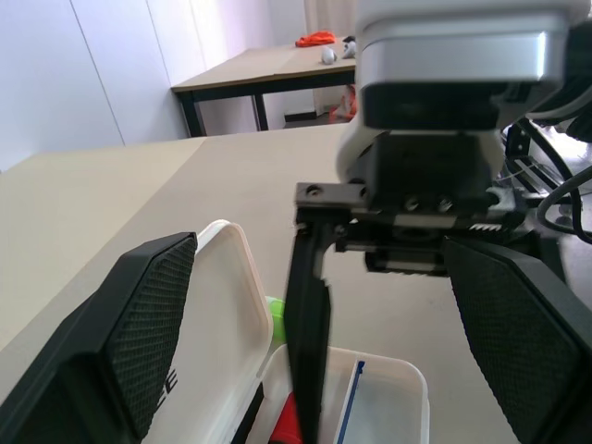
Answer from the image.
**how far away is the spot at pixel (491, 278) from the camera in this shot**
7.7 centimetres

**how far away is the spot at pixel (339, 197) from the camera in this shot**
12.9 centimetres

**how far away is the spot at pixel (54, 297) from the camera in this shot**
32.2 centimetres

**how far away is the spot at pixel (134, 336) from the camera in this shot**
6.4 centimetres

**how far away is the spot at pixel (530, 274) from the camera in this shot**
6.9 centimetres

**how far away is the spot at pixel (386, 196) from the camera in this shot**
11.4 centimetres

